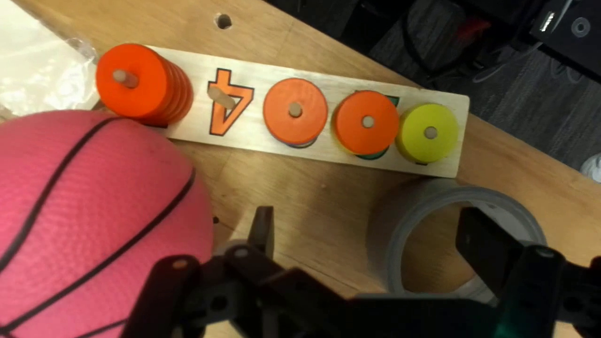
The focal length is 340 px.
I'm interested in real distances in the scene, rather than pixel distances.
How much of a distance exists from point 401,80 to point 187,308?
7.38 inches

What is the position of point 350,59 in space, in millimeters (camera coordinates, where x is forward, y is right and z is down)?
(221, 31, -71)

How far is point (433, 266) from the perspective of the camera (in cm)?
23.8

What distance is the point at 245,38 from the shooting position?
0.218 metres

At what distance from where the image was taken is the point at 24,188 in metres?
0.116

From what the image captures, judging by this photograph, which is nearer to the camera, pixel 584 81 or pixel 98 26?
pixel 98 26

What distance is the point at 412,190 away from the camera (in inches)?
8.18

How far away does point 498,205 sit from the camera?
0.613 ft

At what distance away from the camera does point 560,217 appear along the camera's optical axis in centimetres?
23.6

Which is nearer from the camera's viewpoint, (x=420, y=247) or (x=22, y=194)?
(x=22, y=194)

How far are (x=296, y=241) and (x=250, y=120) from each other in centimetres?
8.6

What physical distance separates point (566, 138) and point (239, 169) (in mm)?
1307

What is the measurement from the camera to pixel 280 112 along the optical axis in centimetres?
19.2

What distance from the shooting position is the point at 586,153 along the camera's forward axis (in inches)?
45.38

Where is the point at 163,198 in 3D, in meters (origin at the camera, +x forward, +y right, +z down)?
(0.142, -0.057, 0.011)

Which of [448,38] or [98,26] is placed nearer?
[98,26]

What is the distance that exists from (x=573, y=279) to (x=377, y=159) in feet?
0.402
